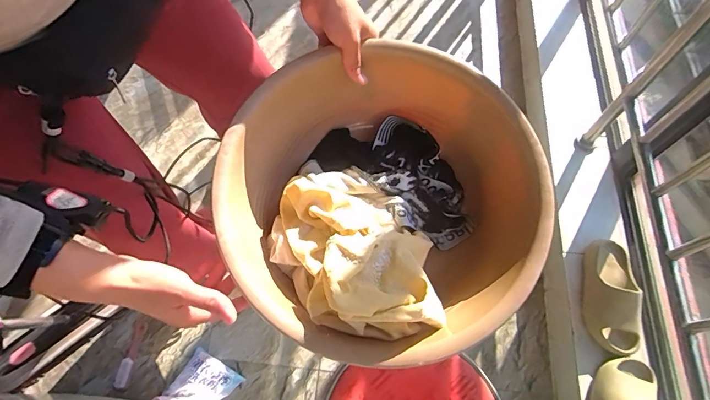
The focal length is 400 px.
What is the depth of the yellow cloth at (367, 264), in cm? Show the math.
Endpoints: (298, 175), (440, 328)
Real span ≈ 22.9 cm
Span in the image = √((440 - 298)² + (328 - 175)²) = 209 px
Distance from the camera = focal length · real span / span in the image = 400 · 22.9 / 209 = 43.8 cm
